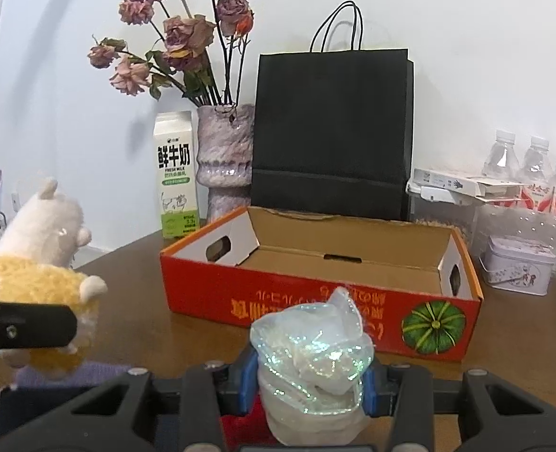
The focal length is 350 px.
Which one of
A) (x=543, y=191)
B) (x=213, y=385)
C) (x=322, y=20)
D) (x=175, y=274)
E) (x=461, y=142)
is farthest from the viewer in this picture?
(x=322, y=20)

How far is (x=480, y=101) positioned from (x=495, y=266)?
27.7cm

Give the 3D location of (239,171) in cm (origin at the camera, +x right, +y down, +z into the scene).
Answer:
(-6.6, -9.5, 60.1)

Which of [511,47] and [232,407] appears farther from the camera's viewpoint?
[511,47]

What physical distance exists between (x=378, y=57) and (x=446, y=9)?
0.641 feet

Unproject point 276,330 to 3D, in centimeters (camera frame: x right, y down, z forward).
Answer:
(-0.1, 3.7, 12.2)

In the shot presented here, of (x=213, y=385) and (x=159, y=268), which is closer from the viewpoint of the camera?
(x=213, y=385)

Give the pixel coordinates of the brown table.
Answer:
[521,351]

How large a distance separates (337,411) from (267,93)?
0.526 meters

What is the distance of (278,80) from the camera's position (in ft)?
1.758

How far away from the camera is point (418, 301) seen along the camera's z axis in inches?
10.92

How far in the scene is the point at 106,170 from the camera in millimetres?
931

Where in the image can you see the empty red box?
(321, 295)

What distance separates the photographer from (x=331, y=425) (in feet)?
0.337

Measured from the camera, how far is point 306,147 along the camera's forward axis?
1.771 ft

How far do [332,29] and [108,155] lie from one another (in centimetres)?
68.9

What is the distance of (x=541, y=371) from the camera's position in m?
0.250

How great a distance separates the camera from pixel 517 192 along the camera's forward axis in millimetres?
410

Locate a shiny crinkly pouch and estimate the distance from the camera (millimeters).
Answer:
(312, 351), 110 millimeters

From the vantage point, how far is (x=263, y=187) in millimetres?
589
